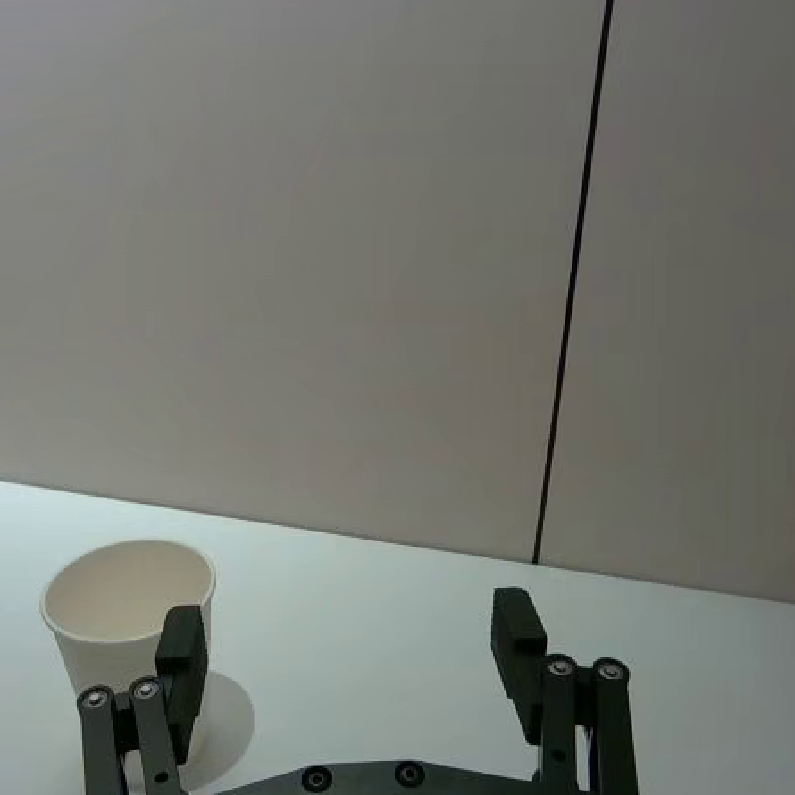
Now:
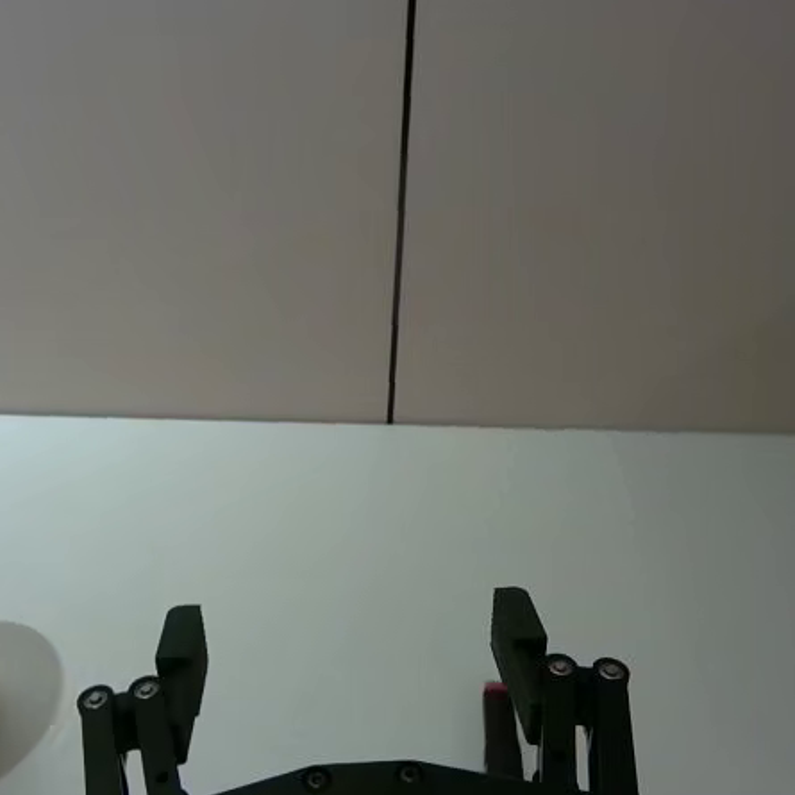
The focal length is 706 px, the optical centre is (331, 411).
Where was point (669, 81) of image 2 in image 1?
[787, 305]
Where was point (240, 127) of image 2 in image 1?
[436, 318]
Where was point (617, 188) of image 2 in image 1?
[744, 384]
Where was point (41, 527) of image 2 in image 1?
[244, 607]
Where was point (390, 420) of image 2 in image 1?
[535, 561]
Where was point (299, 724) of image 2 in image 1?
out of view
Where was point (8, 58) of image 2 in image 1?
[278, 262]
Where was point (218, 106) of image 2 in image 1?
[422, 302]
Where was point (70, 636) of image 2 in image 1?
[262, 694]
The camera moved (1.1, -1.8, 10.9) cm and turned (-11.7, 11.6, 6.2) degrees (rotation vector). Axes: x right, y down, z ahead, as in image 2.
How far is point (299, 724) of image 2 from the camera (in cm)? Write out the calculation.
In image 1: out of view, so can't triangulate
Depth ≈ 33.0 cm
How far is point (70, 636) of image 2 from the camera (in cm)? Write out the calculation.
In image 1: (262, 694)
Lens distortion: small
With the camera's turn undone = (262, 694) rotated by (11.7, -11.6, -6.2) degrees = (144, 557)
Shift in y = 557 - 636 = -79 px
Pixels from centre = 557 - 411 = 146 px
Depth = (focal length × move down - pixels from centre × move ahead) / shift = (706 × (-1.8) - 146 × 10.9) / (-79) = (-1270.8 - 1591.4) / (-79) = -2862.2 / (-79) = 36.2 cm
